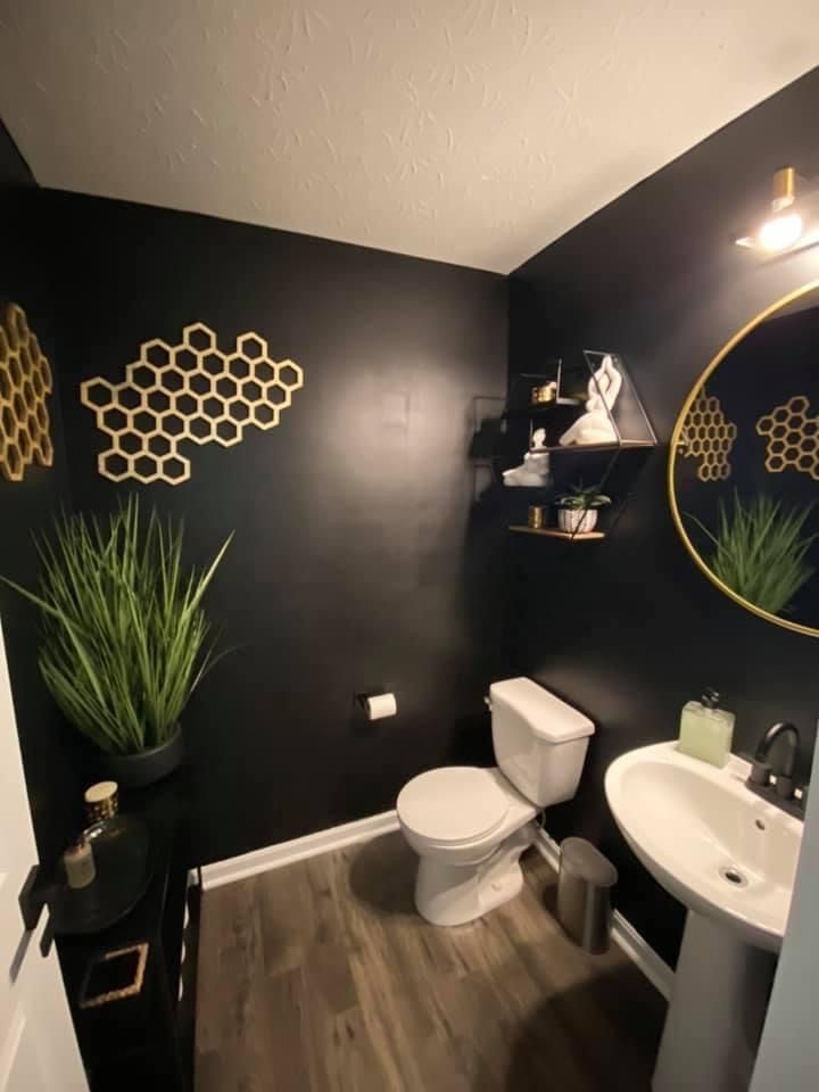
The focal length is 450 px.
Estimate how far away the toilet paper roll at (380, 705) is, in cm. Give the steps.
Edges: (364, 707), (397, 707)
Physical span ≈ 14.0 cm
Span in the image = 397 - 364 = 33 px
Depth = focal length · physical span / span in the image = 450 · 14.0 / 33 = 190.9 cm
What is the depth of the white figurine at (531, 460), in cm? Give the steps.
Edges: (538, 428), (538, 488)
Physical span ≈ 22.8 cm
Span in the image = 488 - 428 = 60 px
Depth = focal length · physical span / span in the image = 450 · 22.8 / 60 = 171.0 cm
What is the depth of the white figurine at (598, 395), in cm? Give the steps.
Edges: (610, 355), (564, 446)
Physical span ≈ 32.6 cm
Span in the image = √((610 - 564)² + (446 - 355)²) = 102 px
Depth = focal length · physical span / span in the image = 450 · 32.6 / 102 = 143.8 cm
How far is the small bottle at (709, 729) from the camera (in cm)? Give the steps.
Edges: (710, 690), (710, 765)
Physical span ≈ 19.7 cm
Span in the image = 765 - 690 = 75 px
Depth = focal length · physical span / span in the image = 450 · 19.7 / 75 = 118.2 cm
